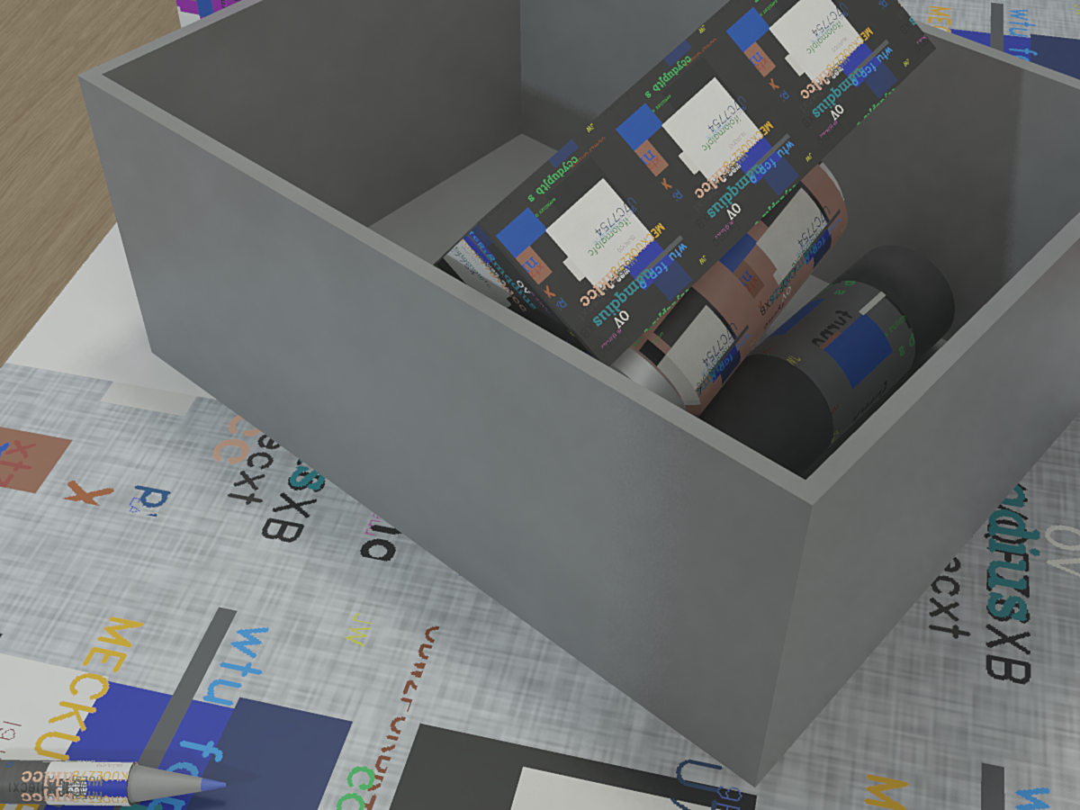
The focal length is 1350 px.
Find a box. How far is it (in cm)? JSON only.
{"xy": [684, 166], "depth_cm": 52.4}
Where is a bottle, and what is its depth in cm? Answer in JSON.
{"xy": [834, 357], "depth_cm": 64.5}
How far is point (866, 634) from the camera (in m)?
0.570
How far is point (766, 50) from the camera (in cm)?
54.3
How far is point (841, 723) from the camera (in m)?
0.569
